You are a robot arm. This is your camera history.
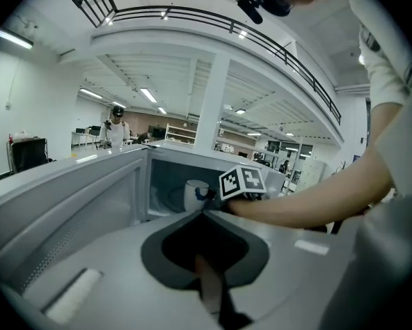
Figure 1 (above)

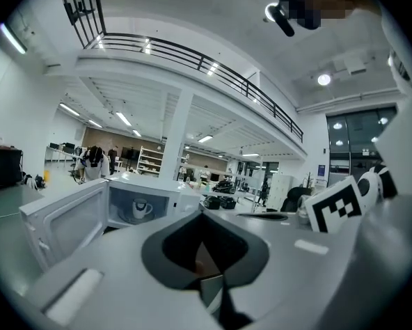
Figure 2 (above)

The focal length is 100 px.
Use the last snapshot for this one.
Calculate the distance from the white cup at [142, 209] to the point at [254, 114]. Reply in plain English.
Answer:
Roughly 2545 mm in a straight line.
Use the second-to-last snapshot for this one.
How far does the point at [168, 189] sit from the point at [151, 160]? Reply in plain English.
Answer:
About 231 mm apart.
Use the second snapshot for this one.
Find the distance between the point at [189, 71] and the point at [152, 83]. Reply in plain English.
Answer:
I get 629 mm.
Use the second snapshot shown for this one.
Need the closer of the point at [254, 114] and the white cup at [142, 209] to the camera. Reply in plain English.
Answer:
Looks like the white cup at [142, 209].
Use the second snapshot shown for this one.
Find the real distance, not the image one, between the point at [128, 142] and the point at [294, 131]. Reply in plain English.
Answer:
7683 mm or so.
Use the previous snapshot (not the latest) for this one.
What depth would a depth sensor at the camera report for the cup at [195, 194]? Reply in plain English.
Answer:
It's about 334 mm away.
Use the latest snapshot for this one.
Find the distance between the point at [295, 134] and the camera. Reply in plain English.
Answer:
Maybe 3522 mm.
